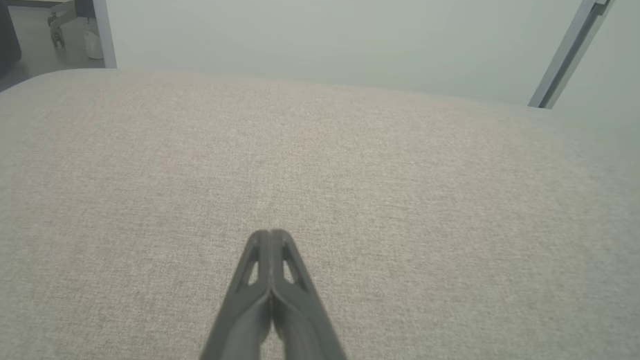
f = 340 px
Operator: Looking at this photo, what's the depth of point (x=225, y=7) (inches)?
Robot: Looks like 26.4 inches.
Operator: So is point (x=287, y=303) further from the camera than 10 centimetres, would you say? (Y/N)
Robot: N
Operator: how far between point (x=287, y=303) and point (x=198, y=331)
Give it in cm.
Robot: 11.4 centimetres or so.
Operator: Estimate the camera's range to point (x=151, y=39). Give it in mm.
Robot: About 693 millimetres.
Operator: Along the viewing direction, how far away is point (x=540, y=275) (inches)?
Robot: The camera is 8.9 inches from point (x=540, y=275).
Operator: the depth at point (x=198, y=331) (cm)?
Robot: 16.2 centimetres from the camera.
